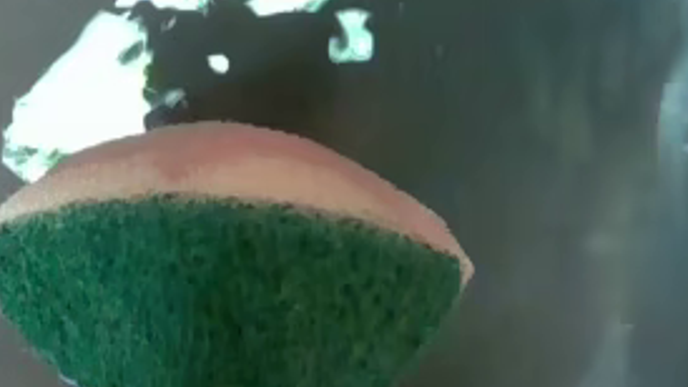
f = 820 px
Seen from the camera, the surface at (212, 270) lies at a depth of 76 mm.
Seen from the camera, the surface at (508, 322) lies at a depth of 156 mm.
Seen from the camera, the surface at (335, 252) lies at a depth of 80 mm.
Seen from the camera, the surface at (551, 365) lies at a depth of 158 mm.
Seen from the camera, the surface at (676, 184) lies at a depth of 154 mm.
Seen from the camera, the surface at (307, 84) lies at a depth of 144 mm.
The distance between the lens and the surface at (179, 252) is 76 mm.
